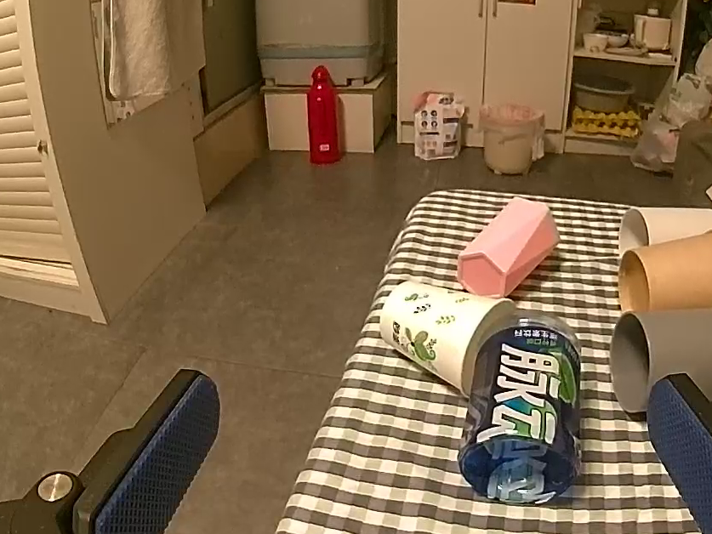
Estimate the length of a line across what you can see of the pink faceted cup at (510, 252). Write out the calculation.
Physical size ~ 5.8 cm
Edge pixels: (484, 227), (531, 272)
Apparent size = sqrt((531 - 484)**2 + (272 - 227)**2) = 65 px
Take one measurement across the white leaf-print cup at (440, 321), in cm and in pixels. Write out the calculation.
Physical size ~ 5.9 cm
Edge pixels: (415, 363), (460, 291)
Apparent size = sqrt((460 - 415)**2 + (363 - 291)**2) = 85 px
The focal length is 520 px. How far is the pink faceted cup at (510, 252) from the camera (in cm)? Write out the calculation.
Depth = focal length * physical size / apparent size = 520 * 5.8 / 65 = 46.4 cm
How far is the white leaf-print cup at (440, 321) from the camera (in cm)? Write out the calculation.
Depth = focal length * physical size / apparent size = 520 * 5.9 / 85 = 36.1 cm
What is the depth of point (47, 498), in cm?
5.9
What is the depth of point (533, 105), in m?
2.093
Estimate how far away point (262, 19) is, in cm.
192.1
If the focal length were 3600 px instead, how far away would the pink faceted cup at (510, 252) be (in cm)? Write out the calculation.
Depth = focal length * physical size / apparent size = 3600 * 5.8 / 65 = 321.2 cm
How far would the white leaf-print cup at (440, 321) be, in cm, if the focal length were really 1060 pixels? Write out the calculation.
Depth = focal length * physical size / apparent size = 1060 * 5.9 / 85 = 73.6 cm
